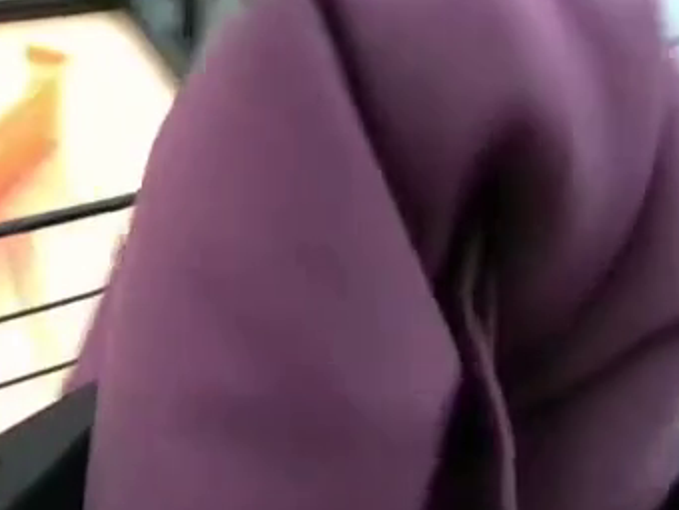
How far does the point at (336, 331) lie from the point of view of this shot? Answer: 0.061 m
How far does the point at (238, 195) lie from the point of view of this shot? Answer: 0.061 m
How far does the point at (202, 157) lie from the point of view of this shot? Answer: 0.063 m
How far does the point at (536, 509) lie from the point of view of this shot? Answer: 0.070 m
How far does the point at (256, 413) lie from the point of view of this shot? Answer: 0.061 m
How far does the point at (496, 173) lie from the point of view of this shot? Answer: 0.063 m
